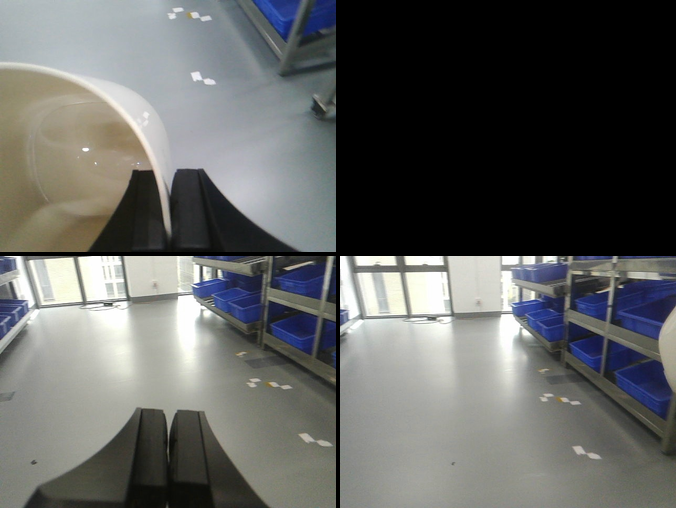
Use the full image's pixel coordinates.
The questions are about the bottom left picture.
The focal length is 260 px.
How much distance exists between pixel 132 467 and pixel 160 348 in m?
2.52

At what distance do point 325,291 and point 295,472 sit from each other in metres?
1.12

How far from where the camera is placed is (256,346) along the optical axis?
2.47m

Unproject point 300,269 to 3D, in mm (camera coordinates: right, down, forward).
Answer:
(1103, -807, 2111)

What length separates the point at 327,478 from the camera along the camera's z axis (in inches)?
45.71

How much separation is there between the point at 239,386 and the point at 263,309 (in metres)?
0.82

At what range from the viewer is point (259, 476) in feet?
3.91

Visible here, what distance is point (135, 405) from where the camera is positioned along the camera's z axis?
68.67 inches

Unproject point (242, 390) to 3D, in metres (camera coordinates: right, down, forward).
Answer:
(0.558, 0.142, 1.842)

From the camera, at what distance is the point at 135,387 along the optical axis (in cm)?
195.1

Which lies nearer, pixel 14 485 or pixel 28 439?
pixel 14 485

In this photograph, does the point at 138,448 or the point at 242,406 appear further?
the point at 242,406

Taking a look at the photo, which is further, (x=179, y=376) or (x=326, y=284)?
(x=179, y=376)

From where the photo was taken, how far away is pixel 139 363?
2319 millimetres

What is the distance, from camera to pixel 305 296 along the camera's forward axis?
1798 mm

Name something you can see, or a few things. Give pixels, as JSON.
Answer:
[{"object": "windows", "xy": [78, 280]}]

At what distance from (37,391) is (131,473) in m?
2.13

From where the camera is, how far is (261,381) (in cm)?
192.7
